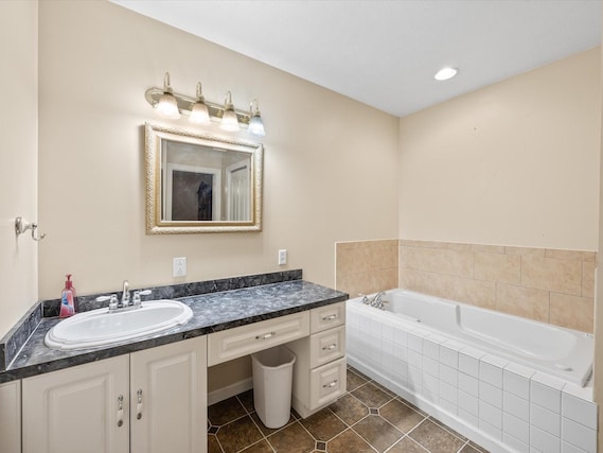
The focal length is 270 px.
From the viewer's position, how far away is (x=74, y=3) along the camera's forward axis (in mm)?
1394

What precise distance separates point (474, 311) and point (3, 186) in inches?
123

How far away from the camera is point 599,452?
1.21 metres

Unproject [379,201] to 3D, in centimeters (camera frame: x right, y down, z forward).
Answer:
(83, -27, 291)

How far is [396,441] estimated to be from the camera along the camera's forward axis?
5.20 feet

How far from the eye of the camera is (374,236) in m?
2.87

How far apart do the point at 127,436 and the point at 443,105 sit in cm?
335

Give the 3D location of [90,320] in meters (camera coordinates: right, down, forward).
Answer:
(-1.04, 0.46, 1.32)

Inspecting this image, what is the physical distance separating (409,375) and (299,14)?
8.04 feet

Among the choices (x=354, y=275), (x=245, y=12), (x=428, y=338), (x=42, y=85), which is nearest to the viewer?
(x=42, y=85)

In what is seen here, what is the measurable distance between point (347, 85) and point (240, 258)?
1751mm

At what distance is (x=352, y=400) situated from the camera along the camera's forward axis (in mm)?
1944

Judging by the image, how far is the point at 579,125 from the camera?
1963mm

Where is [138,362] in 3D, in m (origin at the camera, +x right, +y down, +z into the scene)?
(-0.66, 0.55, 1.09)

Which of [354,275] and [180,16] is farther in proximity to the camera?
[354,275]

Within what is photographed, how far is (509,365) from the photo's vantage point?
152cm

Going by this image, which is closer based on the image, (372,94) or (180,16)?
(180,16)

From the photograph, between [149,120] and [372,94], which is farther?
[372,94]

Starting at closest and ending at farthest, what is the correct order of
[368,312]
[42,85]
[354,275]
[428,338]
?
[42,85] < [428,338] < [368,312] < [354,275]

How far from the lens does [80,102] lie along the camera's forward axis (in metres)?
1.41

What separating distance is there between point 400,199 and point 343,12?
6.53ft

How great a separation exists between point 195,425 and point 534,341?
243 cm

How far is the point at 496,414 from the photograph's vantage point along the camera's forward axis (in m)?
1.53
